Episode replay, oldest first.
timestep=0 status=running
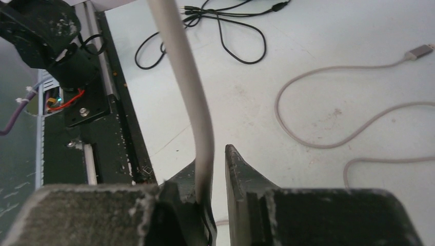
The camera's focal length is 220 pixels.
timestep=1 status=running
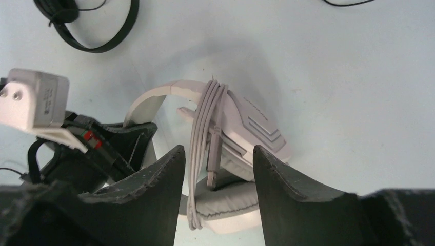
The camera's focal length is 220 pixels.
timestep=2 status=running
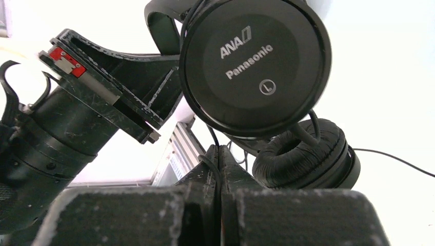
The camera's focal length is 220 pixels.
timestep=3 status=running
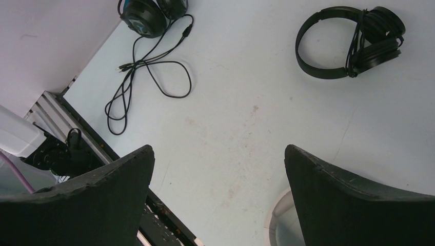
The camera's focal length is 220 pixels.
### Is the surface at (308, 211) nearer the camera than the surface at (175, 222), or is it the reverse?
The surface at (308, 211).

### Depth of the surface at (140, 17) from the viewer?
50.0 centimeters.

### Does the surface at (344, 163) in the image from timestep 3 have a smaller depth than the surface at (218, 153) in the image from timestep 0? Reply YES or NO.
NO.

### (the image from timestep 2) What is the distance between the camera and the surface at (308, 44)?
8.9 centimeters.

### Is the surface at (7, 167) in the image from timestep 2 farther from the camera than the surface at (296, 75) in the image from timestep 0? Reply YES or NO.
NO.

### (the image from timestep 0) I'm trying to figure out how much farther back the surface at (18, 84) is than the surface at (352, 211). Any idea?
39.1 centimeters.

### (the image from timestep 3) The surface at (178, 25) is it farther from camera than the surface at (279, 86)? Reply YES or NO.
YES.

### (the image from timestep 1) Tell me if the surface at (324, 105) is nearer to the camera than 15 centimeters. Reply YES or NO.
NO.

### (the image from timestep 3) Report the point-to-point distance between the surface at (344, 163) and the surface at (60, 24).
77.3 centimeters.

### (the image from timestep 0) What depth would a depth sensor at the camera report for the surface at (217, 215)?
25.8 centimeters.

